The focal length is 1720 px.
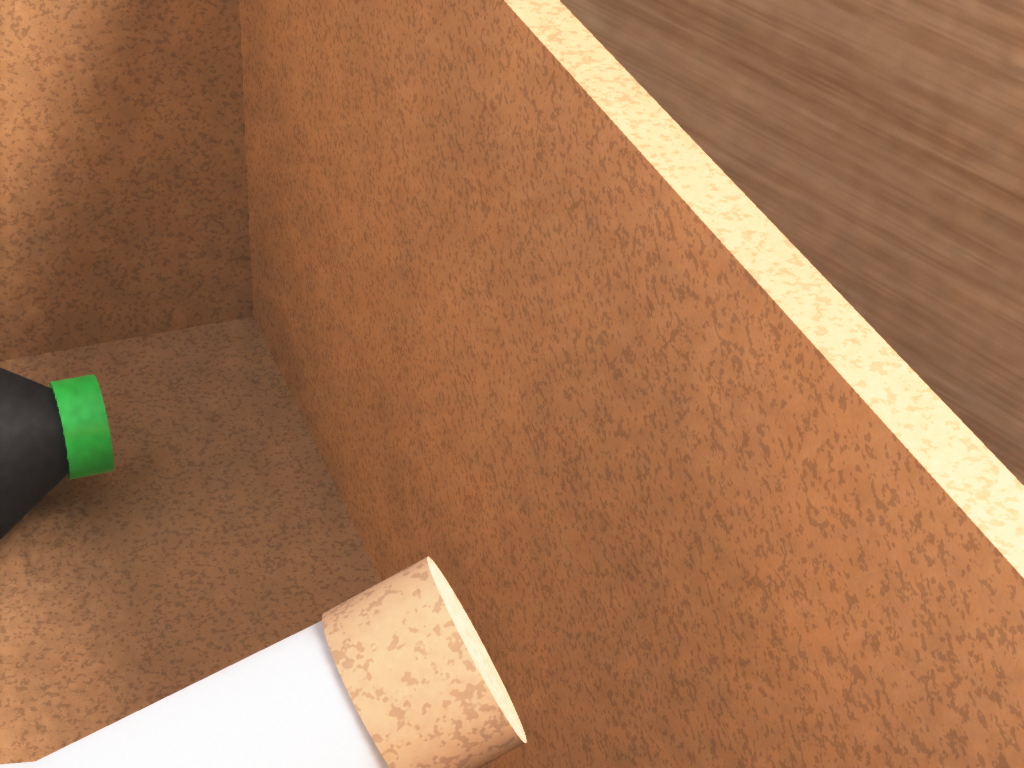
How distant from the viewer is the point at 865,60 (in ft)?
1.728

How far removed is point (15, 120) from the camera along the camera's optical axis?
0.540m

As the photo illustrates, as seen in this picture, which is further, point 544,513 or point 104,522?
point 104,522

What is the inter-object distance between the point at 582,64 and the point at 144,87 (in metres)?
0.274

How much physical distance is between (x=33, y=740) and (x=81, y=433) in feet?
0.305

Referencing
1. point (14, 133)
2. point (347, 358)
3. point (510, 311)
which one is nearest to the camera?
point (510, 311)

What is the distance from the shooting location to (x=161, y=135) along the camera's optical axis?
0.563 m

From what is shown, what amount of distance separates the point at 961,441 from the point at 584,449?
117mm

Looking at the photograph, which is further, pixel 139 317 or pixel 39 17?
pixel 139 317

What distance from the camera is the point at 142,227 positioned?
580 millimetres

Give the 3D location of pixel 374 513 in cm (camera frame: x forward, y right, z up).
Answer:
(50.6, -4.1, -3.8)

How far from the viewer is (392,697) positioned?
0.231m

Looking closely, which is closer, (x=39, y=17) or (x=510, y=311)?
(x=510, y=311)

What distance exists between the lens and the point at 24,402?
0.498m

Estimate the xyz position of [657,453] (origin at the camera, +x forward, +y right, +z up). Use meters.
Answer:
(0.305, 0.026, -0.012)

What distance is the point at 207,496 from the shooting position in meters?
0.540

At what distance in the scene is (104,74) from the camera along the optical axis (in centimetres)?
54.3

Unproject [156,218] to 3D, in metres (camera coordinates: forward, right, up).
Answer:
(0.580, -0.120, 0.056)

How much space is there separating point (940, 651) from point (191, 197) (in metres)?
0.401

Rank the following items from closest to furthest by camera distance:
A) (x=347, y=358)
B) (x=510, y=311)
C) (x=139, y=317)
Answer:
(x=510, y=311) < (x=347, y=358) < (x=139, y=317)

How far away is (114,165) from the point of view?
22.14 inches

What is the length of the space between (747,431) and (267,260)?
33.4cm

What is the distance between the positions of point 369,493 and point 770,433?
0.258 meters
